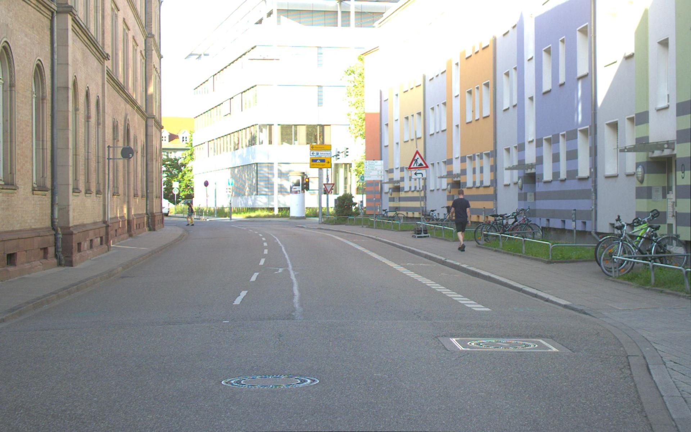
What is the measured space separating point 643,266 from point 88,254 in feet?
43.2

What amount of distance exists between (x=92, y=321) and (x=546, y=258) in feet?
50.2

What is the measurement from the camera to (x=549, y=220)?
130 feet

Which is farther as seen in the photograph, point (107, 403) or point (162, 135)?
point (162, 135)

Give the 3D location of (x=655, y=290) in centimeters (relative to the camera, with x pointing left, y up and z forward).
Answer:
(-512, -129, 2024)

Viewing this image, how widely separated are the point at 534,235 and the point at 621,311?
20.4 meters

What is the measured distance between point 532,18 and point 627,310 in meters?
26.3

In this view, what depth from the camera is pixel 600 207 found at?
3277 cm

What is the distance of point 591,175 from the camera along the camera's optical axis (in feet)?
111

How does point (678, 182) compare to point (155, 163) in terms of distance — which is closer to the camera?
point (678, 182)

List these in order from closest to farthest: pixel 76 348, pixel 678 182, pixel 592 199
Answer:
pixel 76 348, pixel 678 182, pixel 592 199

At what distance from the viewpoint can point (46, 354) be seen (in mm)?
12064

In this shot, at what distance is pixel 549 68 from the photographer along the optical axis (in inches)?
1550

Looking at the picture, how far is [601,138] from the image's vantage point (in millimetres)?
32632

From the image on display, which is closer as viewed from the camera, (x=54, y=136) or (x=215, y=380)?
(x=215, y=380)

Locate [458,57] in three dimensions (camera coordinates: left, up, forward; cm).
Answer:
(-536, 714, 5735)

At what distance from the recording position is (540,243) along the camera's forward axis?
111 ft

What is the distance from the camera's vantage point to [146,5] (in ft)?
178

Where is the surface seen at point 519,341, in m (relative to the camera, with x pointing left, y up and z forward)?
(-1.90, -1.39, 13.25)

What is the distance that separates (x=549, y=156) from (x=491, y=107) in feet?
38.1

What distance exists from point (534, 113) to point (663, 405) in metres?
33.1

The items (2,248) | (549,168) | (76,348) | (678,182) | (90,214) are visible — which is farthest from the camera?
(549,168)

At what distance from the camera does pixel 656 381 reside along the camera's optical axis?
10.7m
